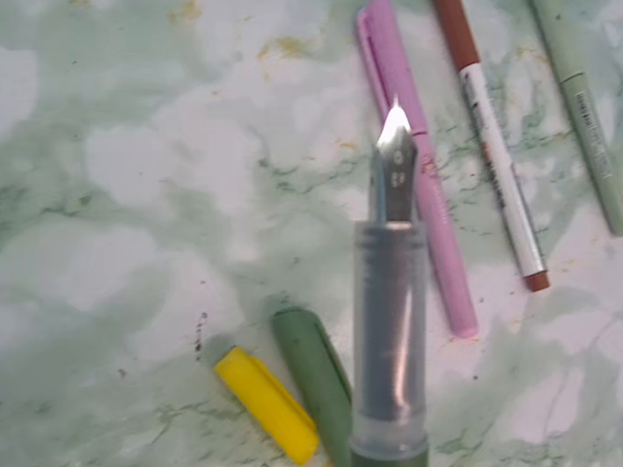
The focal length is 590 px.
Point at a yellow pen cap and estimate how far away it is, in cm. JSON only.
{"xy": [257, 387], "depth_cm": 18.9}
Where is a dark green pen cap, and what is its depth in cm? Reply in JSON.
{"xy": [304, 343], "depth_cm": 20.0}
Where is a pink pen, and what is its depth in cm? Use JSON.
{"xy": [380, 35], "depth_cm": 24.1}
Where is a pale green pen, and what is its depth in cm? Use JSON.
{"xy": [556, 21], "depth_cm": 29.7}
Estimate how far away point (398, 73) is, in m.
0.240
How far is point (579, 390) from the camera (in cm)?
27.3
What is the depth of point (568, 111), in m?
0.305
